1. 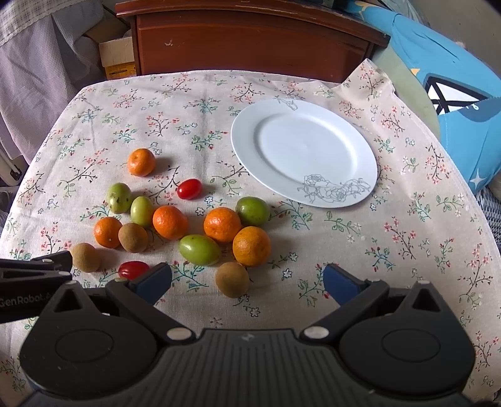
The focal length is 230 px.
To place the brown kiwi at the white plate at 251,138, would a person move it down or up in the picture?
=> up
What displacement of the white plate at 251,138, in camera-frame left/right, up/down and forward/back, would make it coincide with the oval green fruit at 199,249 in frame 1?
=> left: 0.044 meters, down: 0.125 meters, back: 0.101 meters
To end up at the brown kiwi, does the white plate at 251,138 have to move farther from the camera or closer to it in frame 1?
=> closer
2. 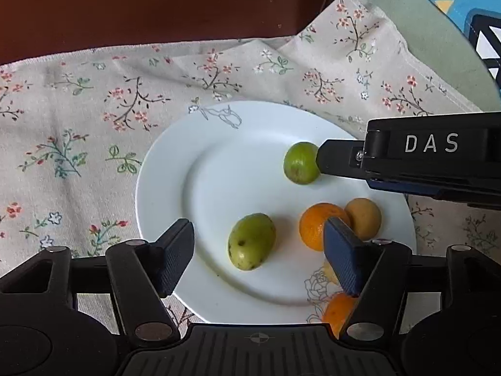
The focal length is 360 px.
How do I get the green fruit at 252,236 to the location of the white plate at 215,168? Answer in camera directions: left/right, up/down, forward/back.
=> left: 0.029 meters, up: 0.035 meters, forward: 0.059 meters
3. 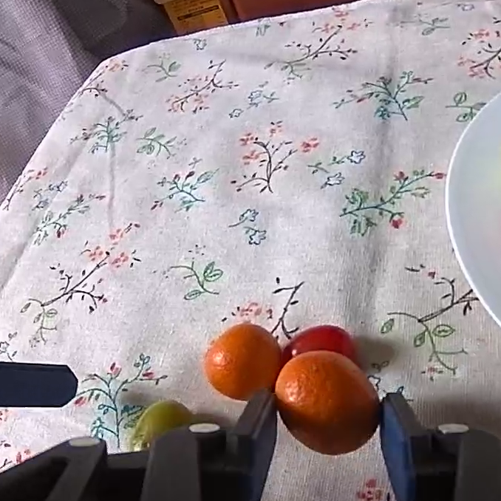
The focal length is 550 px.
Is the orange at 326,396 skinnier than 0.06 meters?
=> yes
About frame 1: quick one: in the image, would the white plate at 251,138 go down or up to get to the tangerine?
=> down
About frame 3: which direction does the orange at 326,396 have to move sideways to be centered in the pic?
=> left
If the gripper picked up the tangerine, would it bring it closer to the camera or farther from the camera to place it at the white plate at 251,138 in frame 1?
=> farther
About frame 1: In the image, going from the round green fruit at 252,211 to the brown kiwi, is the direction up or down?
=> down
